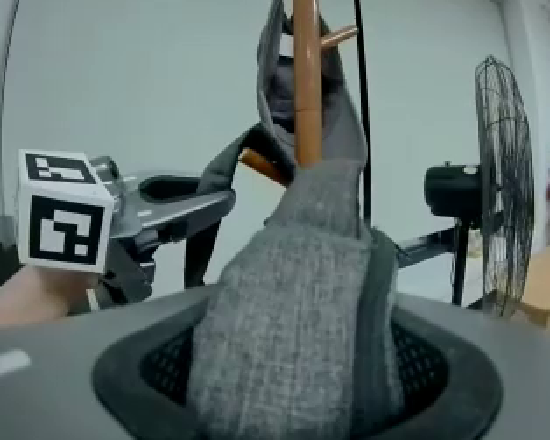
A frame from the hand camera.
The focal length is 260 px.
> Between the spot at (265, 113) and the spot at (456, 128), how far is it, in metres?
Straight line: 1.76 m.
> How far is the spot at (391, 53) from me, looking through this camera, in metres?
Somewhere near 1.21 m.
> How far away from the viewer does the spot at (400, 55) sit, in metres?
Estimated at 1.23 m.
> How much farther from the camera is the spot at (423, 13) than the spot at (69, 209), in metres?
1.07 m, approximately.
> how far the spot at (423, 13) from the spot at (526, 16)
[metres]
About 1.37 m, straight-line.
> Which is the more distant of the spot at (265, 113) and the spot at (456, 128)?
The spot at (456, 128), I'd say.
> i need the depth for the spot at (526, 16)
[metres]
The depth is 1.30 m.
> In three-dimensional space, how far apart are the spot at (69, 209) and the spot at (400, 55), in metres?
It's about 1.67 m.
